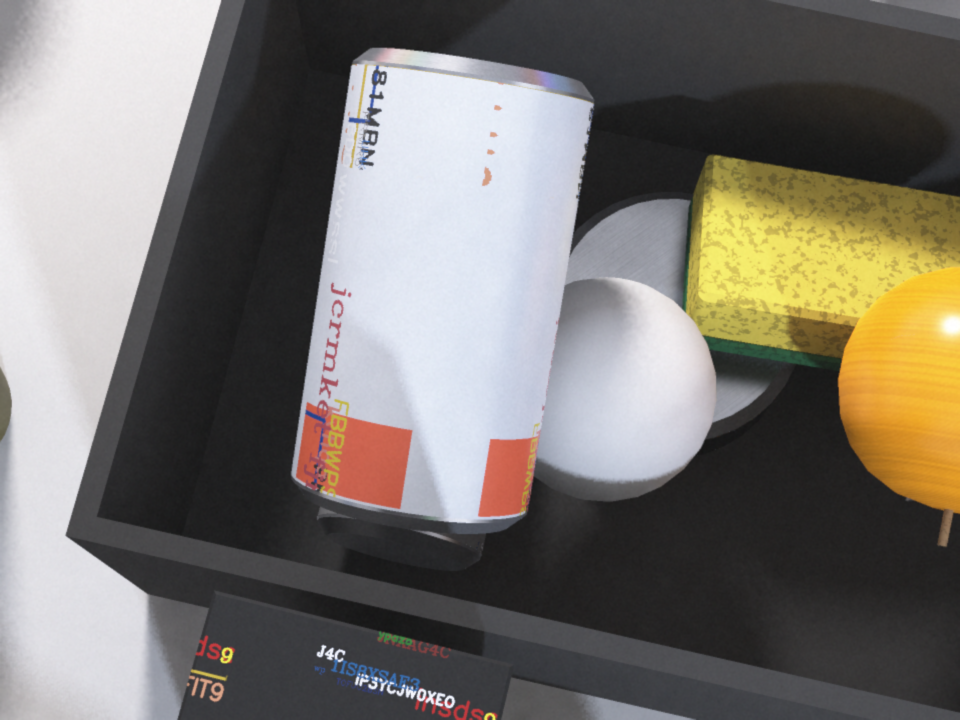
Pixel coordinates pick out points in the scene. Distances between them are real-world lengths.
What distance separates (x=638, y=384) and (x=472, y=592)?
11.9 centimetres

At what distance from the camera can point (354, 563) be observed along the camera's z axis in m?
0.56

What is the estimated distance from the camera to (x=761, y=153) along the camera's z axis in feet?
1.95

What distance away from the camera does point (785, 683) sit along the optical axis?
440 millimetres

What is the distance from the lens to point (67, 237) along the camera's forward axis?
1.957 ft

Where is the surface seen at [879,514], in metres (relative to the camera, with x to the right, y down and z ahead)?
(0.133, 0.052, 0.570)

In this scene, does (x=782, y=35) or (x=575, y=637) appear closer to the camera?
(x=575, y=637)

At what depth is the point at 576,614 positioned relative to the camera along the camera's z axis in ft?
1.84

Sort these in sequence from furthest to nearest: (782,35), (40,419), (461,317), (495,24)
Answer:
1. (40,419)
2. (495,24)
3. (782,35)
4. (461,317)

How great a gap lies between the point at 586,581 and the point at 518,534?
0.03 m

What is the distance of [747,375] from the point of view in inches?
21.50

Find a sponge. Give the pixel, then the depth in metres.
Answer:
(803,255), 0.520 metres

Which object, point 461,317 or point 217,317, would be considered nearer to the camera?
point 461,317

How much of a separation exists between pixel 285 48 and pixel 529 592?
0.643ft

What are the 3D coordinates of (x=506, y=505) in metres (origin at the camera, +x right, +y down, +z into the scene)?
(0.007, 0.039, 0.453)

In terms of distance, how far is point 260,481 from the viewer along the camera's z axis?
571mm

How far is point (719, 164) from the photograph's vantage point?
1.755ft

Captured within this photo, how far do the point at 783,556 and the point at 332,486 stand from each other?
0.19m

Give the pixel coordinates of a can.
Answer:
(440, 290)
